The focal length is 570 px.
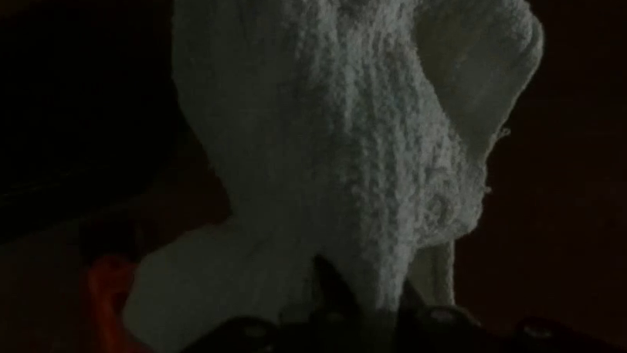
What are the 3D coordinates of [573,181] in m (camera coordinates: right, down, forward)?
(0.162, 0.004, 0.375)

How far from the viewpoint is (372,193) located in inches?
5.98

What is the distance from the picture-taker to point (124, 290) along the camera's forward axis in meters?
0.374

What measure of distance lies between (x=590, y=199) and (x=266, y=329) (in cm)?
32.0

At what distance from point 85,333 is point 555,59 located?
36.3 cm

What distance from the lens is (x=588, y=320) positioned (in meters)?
0.411

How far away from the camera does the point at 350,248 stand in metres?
0.151

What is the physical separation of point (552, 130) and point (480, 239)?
0.081m

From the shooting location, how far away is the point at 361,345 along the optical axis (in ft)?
0.377

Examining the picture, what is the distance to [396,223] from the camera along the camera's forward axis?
15.0 centimetres

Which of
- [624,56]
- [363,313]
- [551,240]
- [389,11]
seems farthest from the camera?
[551,240]

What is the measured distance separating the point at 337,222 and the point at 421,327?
39 mm

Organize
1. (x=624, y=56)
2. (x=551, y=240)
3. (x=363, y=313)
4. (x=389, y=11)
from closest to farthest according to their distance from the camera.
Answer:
(x=363, y=313) < (x=389, y=11) < (x=624, y=56) < (x=551, y=240)

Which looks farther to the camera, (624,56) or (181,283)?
(624,56)

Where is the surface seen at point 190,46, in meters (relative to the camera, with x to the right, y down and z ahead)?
(-0.040, -0.042, 0.182)

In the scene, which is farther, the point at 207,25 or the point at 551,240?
the point at 551,240

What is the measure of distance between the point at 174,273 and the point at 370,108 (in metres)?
0.090

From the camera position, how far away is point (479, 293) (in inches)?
15.79

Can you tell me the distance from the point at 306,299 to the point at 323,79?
2.46 inches

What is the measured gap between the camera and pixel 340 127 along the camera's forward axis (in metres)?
0.156

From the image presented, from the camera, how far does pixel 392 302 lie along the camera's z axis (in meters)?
0.142

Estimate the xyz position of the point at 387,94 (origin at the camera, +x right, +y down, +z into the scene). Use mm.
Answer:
(20, -23, 163)

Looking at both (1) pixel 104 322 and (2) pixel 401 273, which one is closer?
(2) pixel 401 273
